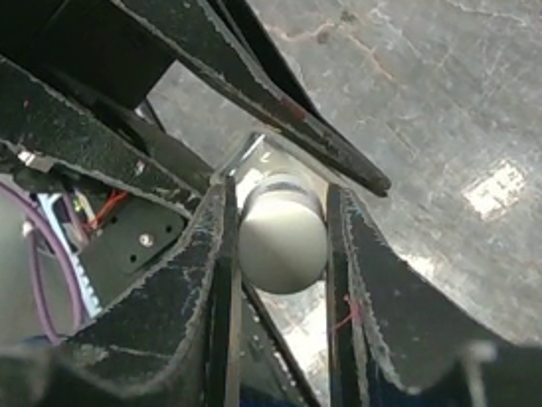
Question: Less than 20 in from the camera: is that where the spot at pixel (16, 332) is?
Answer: no

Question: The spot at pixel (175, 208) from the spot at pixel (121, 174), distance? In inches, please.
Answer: ~0.6 in

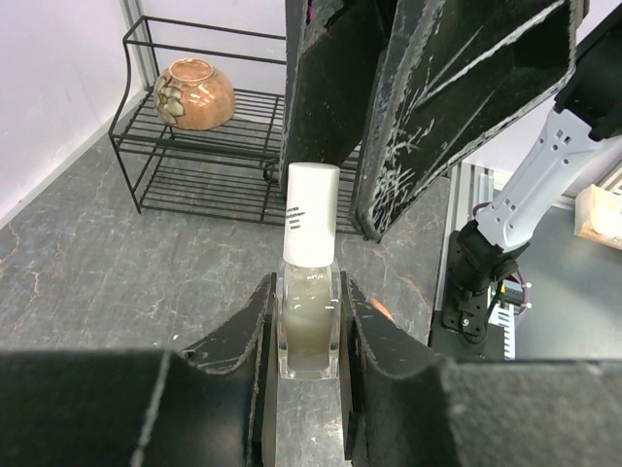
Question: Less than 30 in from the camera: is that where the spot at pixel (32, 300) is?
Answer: yes

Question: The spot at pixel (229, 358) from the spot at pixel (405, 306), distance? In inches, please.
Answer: ~22.2 in

